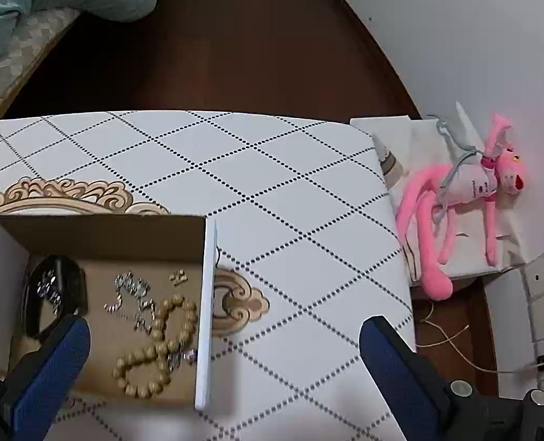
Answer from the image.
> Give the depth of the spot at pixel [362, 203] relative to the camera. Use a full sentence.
The spot at pixel [362, 203] is at a depth of 0.319 meters.
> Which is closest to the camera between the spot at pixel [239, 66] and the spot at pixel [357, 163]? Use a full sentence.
In this photo, of the spot at pixel [239, 66] and the spot at pixel [357, 163], the one closer to the camera is the spot at pixel [357, 163].
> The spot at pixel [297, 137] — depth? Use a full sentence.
The z-distance from the camera to the spot at pixel [297, 137] is 0.353 meters.
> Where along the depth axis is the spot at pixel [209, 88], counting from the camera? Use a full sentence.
From the look of it, the spot at pixel [209, 88] is 1.064 meters from the camera.
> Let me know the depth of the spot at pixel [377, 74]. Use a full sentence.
From the lens, the spot at pixel [377, 74] is about 1.278 meters away.
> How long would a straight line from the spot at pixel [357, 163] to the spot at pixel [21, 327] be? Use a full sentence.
The spot at pixel [357, 163] and the spot at pixel [21, 327] are 0.367 meters apart.
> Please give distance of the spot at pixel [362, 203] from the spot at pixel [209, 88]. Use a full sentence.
The distance separating the spot at pixel [362, 203] and the spot at pixel [209, 88] is roughly 0.921 meters.
